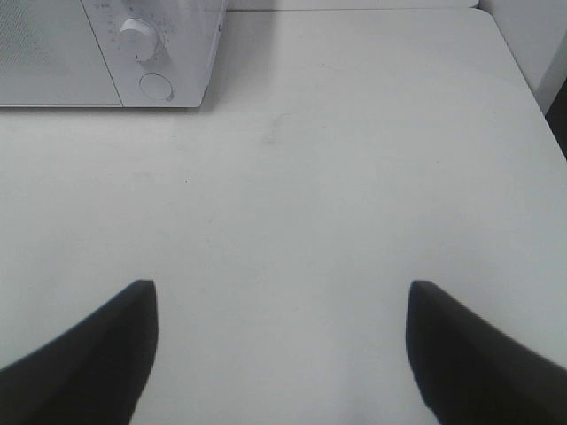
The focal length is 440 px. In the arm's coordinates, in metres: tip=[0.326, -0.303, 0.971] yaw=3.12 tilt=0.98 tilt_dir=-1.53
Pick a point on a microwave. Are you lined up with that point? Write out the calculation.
Microwave: at (107, 53)
Where the gripper would land if lowered vertically: below the image
Error right in the image ≈ -0.193 m
Error up in the image ≈ 0.348 m
Image right, in the arm's axes = (cos(yaw), sin(yaw)) = (cos(3.12), sin(3.12)) = (-1.000, 0.022)
Image up, in the arm's axes = (-sin(yaw), cos(yaw)) = (-0.022, -1.000)
Move = error right × image right + error up × image up = -0.193 × (-1.000, 0.022) + 0.348 × (-0.022, -1.000) = (0.185, -0.352) m
Goal = tip + move = (0.326, -0.303) + (0.185, -0.352) = (0.511, -0.655) m
Length of the move = √(0.185² + (-0.352)²) = 0.398 m
Lined up (within 0.02 m)? 0.398 ≥ 0.02, so no
